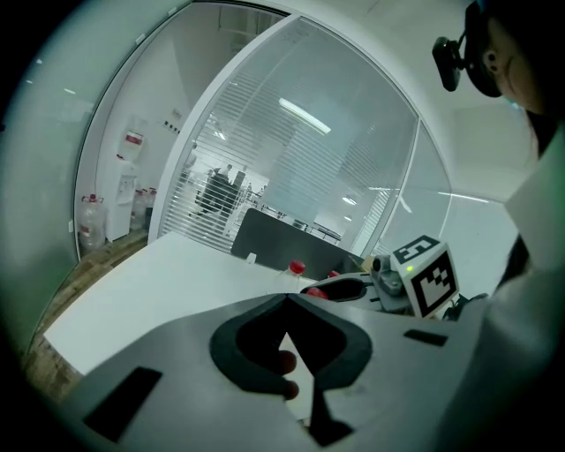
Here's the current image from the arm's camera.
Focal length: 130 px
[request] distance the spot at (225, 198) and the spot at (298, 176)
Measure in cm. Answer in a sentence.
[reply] From the spot at (225, 198) to the spot at (298, 176) it is 37.4 centimeters.
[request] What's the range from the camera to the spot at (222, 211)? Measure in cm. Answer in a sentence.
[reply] The spot at (222, 211) sits 58.6 centimeters from the camera.
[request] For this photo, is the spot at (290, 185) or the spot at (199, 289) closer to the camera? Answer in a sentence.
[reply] Weighing the spot at (290, 185) against the spot at (199, 289) for camera distance, the nearer is the spot at (199, 289).
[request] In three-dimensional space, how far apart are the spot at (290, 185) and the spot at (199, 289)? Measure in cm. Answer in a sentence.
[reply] The distance separating the spot at (290, 185) and the spot at (199, 289) is roughly 57.8 centimeters.
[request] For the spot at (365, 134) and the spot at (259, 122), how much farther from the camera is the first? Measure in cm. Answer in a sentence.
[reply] From the viewpoint, the spot at (365, 134) is farther than the spot at (259, 122) by approximately 12.1 centimeters.
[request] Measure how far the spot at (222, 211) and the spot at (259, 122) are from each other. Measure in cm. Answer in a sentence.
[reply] The real-world distance between the spot at (222, 211) and the spot at (259, 122) is approximately 45.7 centimeters.
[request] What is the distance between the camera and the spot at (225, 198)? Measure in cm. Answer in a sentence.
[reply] The spot at (225, 198) appears at a camera distance of 58.0 centimeters.
